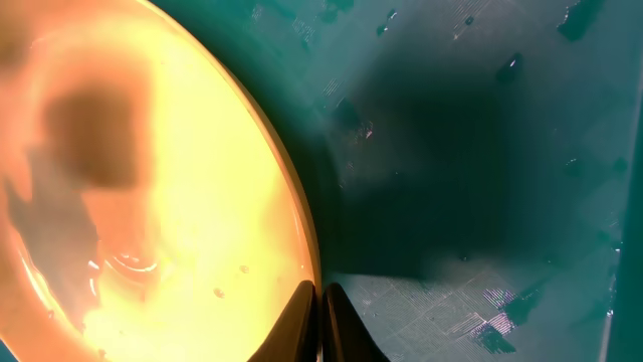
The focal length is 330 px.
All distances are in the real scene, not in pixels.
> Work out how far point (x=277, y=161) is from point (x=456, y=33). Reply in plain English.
The vector from point (x=277, y=161) to point (x=456, y=33) has a length of 0.061 meters.
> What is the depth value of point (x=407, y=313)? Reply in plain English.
Point (x=407, y=313) is at a depth of 0.103 meters.
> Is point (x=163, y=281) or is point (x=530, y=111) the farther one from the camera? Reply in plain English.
Out of point (x=163, y=281) and point (x=530, y=111), the one further from the camera is point (x=163, y=281).
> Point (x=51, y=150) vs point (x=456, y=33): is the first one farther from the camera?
yes
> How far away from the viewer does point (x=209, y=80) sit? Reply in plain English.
Seen from the camera, point (x=209, y=80) lies at a depth of 0.105 meters.
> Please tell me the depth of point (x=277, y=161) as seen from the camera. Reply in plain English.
In this image, the depth of point (x=277, y=161) is roughly 0.103 meters.
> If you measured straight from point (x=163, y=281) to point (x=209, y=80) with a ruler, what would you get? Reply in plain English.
The estimated distance from point (x=209, y=80) to point (x=163, y=281) is 0.084 meters.
